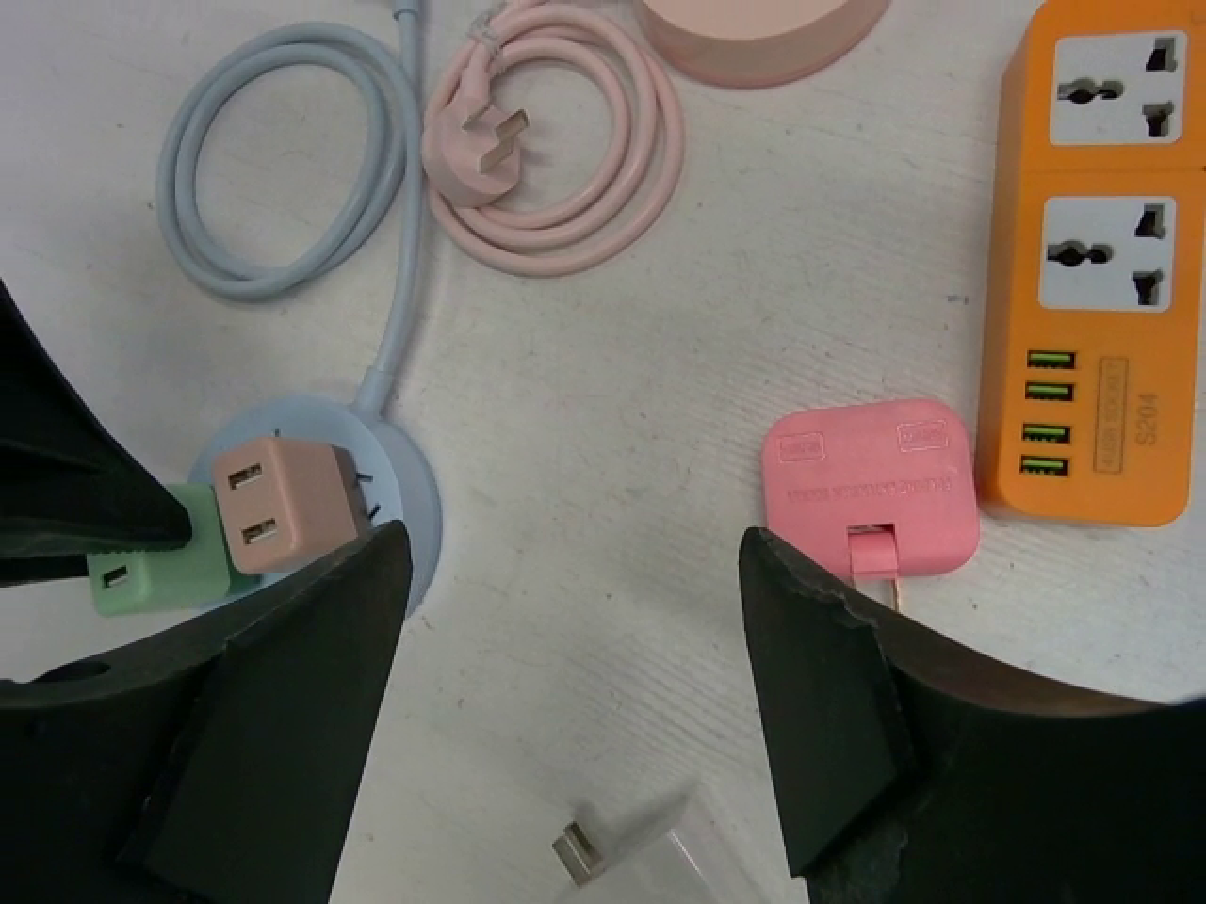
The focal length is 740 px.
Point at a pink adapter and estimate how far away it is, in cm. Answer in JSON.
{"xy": [869, 484], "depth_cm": 23.6}
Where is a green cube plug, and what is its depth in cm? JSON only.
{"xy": [195, 575], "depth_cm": 24.5}
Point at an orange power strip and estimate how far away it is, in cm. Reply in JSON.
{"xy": [1099, 221], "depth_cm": 21.3}
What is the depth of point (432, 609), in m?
0.289
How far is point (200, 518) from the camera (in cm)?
25.2
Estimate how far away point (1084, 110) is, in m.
0.216
